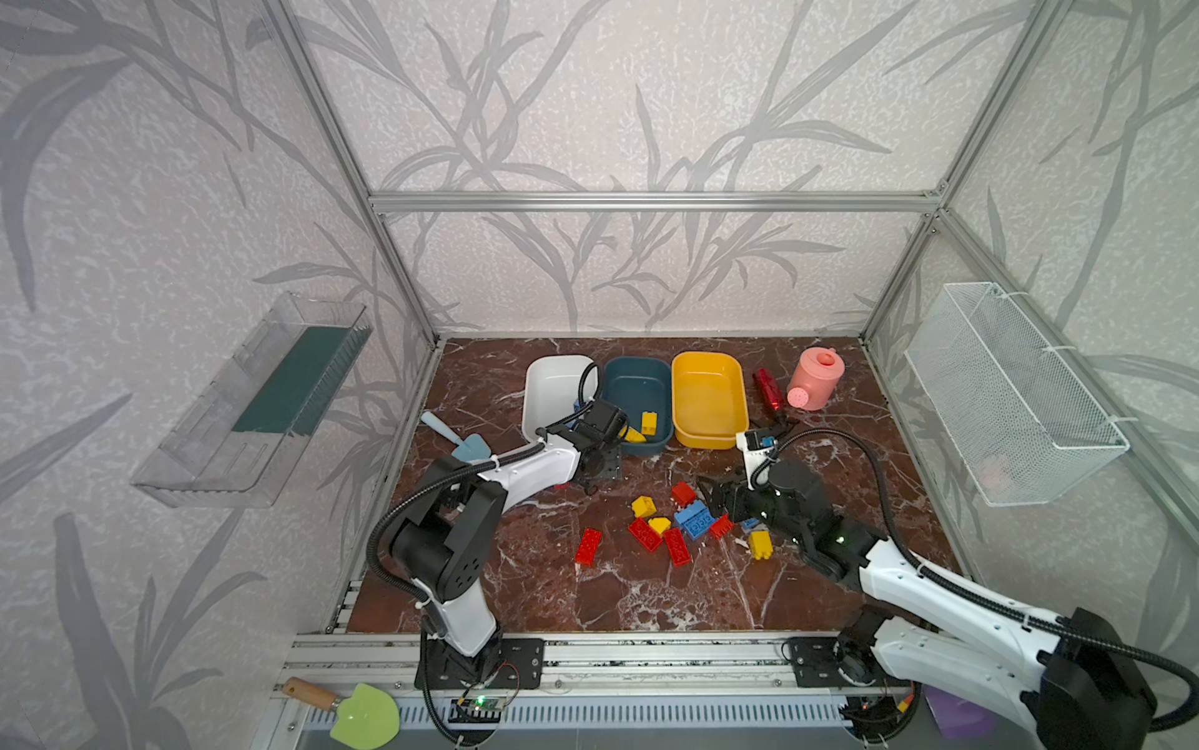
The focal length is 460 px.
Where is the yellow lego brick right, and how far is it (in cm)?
(760, 542), 84.5 cm
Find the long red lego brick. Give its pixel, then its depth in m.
(590, 545), 0.861 m
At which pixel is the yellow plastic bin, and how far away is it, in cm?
(709, 398), 108.7 cm
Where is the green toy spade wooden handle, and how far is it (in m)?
(367, 717), 0.705 m
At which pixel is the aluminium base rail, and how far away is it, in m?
(588, 683), 0.740 m
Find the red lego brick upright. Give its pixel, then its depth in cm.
(678, 551), 85.2 cm
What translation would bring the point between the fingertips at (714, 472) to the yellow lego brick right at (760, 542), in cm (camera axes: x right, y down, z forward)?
9.2, 13.5, 3.1
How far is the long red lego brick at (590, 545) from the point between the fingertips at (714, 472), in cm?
27.0
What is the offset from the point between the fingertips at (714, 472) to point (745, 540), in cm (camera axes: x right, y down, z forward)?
7.3, 14.4, 6.6
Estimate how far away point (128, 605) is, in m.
0.53
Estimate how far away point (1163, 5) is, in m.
0.59
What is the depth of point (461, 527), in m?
0.48
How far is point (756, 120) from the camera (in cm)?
86.3
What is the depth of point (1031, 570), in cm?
77.8
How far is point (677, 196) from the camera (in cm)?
97.5
